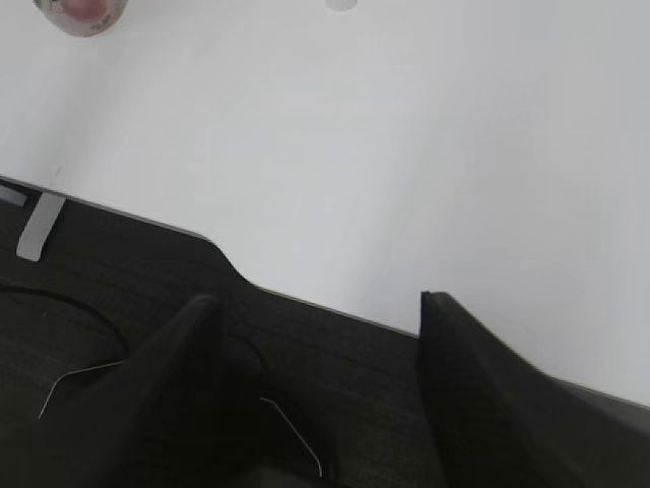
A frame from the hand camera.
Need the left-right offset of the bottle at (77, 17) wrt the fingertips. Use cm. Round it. Something like 19 cm to the left.
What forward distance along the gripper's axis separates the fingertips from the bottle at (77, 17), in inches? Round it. Still 13 in.
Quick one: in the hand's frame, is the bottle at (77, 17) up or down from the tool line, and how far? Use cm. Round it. It's 6 cm up.
